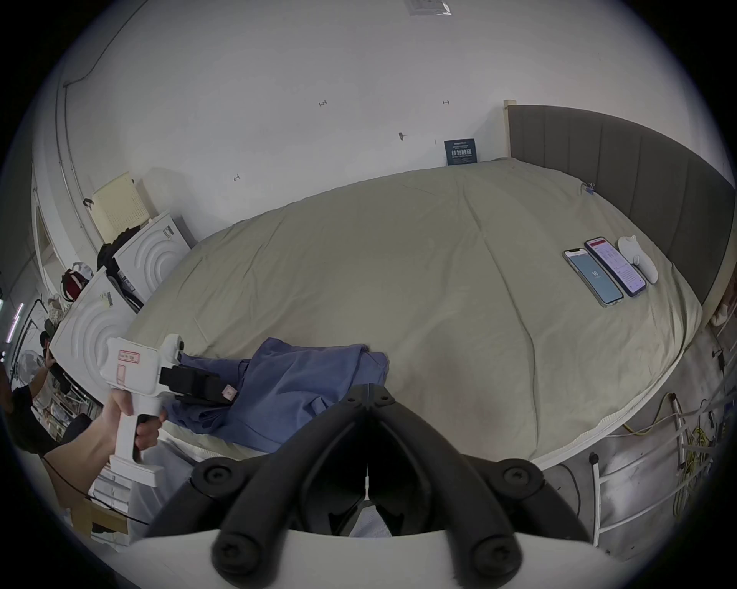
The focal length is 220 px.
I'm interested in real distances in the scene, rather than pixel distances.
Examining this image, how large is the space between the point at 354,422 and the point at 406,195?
2.335 feet

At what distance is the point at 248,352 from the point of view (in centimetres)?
33.6

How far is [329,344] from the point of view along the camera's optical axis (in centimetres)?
31.4

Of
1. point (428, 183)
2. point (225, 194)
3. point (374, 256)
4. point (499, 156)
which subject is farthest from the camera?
point (225, 194)

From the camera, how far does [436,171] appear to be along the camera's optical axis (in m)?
0.825

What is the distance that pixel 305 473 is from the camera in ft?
0.153

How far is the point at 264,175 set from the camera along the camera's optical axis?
1.053 meters

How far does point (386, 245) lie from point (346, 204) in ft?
1.191

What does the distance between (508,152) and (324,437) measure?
4.733ft

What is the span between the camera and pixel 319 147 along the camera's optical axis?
96.3 cm

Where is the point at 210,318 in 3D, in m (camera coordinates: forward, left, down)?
(0.449, 0.395, 0.059)

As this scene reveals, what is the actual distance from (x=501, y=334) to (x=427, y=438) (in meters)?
0.245

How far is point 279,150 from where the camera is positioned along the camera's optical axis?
3.152ft

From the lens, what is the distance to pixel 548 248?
330mm

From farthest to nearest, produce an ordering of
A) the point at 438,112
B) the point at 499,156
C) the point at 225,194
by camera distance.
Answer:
the point at 225,194 → the point at 499,156 → the point at 438,112

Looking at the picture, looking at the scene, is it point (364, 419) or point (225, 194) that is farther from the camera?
point (225, 194)

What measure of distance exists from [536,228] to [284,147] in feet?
3.944

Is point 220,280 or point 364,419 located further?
point 220,280

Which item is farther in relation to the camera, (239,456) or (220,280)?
(220,280)

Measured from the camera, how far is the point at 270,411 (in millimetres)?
223

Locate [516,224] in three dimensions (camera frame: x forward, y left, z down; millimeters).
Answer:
(404, -334, -159)

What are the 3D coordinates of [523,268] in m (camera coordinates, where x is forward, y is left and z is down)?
(0.316, -0.268, -0.046)

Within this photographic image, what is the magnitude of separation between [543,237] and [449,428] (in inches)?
16.38
